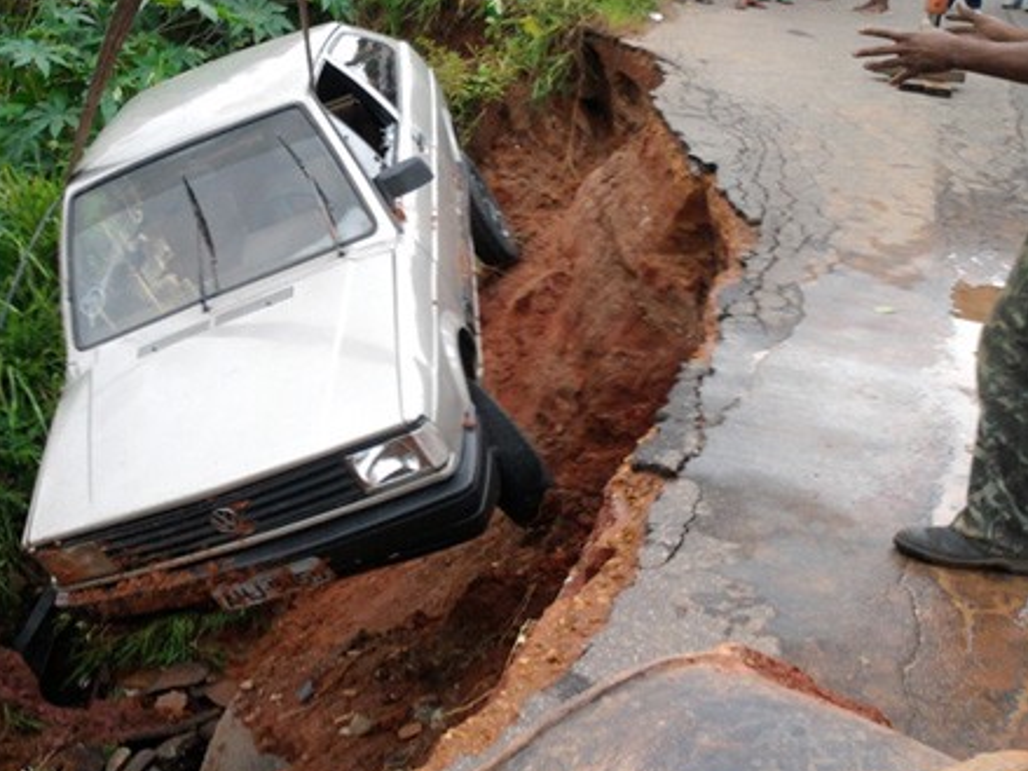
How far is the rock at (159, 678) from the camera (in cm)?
625.0
